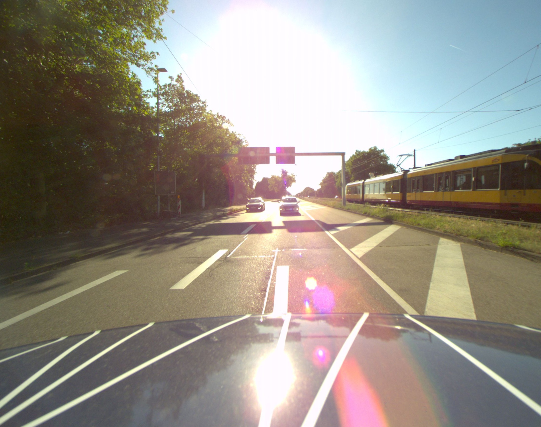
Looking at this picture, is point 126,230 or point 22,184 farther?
point 126,230

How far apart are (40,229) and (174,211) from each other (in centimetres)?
696

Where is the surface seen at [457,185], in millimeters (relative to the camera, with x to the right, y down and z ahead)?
(14601, -2164, 16518)

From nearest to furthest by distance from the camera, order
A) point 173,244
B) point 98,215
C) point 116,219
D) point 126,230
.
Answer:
point 173,244 < point 126,230 < point 116,219 < point 98,215

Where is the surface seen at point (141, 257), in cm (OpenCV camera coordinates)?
(-378, 127, 726)

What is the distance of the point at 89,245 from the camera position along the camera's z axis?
28.2 ft

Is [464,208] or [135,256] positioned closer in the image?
[135,256]

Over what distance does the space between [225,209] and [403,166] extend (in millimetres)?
20944

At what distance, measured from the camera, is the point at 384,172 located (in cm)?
7076

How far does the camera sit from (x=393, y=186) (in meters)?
27.4

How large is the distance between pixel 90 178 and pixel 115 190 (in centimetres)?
504

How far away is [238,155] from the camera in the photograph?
25450 millimetres

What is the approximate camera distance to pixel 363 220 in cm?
1468

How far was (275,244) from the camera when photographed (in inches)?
316

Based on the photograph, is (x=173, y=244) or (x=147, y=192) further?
(x=147, y=192)

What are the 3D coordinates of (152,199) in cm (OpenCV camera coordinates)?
(-824, -101, 1696)

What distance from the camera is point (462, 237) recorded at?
21.9 ft

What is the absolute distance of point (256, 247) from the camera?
7.76 m

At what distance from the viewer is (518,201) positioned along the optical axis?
9820 millimetres

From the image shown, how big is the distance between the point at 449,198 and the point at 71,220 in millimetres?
21596

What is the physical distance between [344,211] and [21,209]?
19.7m

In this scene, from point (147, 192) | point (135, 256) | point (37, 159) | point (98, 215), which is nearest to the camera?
point (135, 256)

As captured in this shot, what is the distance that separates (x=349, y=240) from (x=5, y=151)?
1171cm
